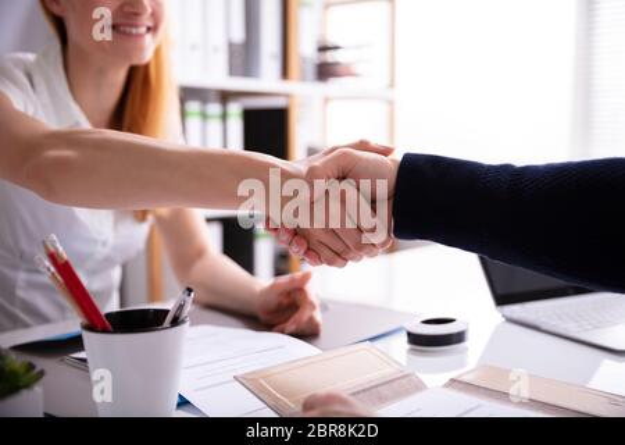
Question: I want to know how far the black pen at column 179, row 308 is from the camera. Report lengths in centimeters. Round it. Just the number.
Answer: 92

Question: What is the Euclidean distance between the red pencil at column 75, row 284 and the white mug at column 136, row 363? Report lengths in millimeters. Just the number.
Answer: 88

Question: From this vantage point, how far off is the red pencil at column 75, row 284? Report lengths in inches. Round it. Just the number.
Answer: 35

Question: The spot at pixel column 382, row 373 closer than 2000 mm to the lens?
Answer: Yes

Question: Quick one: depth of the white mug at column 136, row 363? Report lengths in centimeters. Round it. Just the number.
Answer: 87

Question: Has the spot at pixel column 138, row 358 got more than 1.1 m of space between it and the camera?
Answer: No

